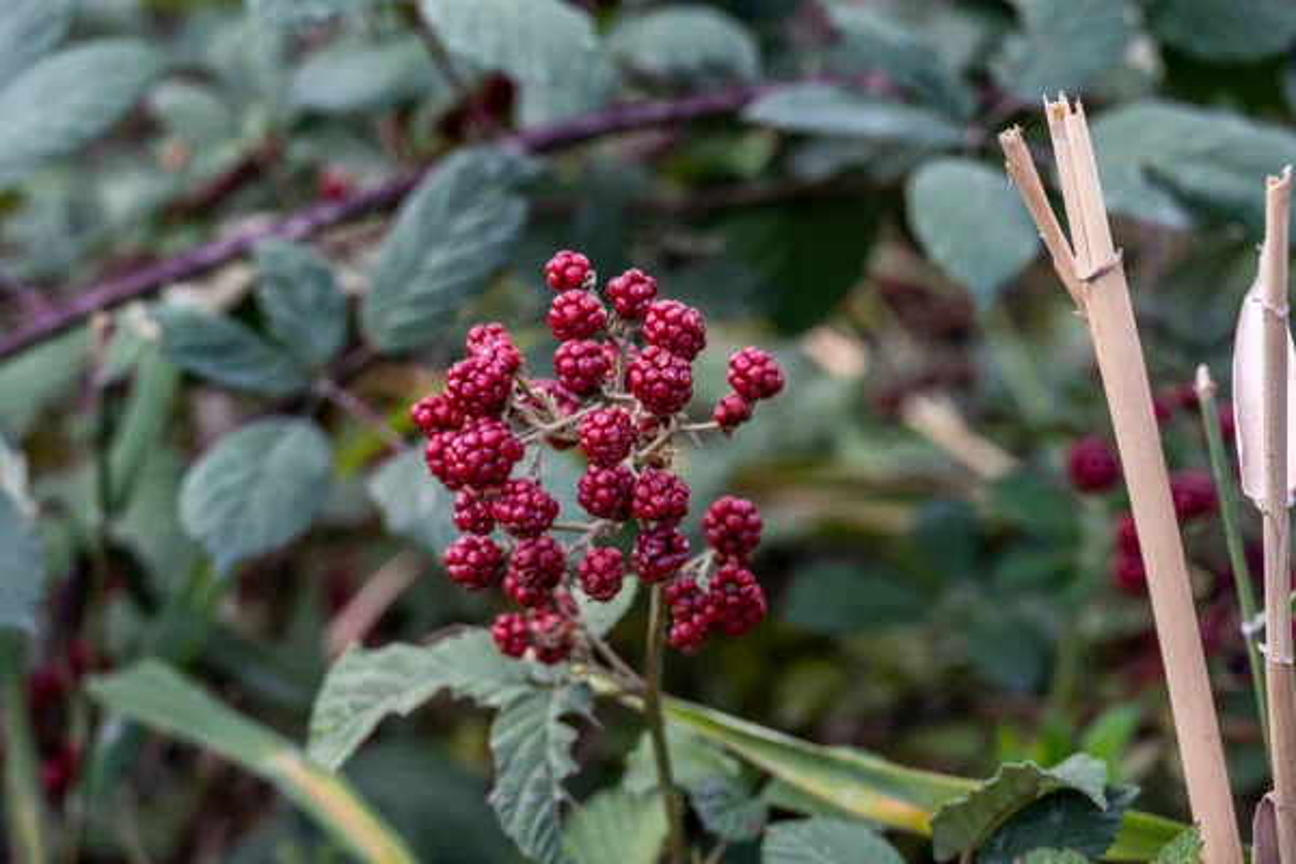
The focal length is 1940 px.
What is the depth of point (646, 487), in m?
0.333
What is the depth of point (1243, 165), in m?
0.496
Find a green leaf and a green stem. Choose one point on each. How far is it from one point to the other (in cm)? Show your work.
Green leaf: pixel (405, 687), depth ~ 37.7 cm
Green stem: pixel (1232, 530), depth ~ 35.2 cm
Difference across the image ~ 15.6 cm
Depth difference = 37.7 - 35.2 = 2.5 cm
Straight-line distance = sqrt(difference across the image**2 + depth difference**2) = sqrt(15.6**2 + 2.5**2) = 15.8 cm
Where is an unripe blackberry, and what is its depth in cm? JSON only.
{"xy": [687, 614], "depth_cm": 35.2}
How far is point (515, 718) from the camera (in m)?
0.366
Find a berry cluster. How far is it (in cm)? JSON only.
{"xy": [623, 467], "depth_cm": 34.1}
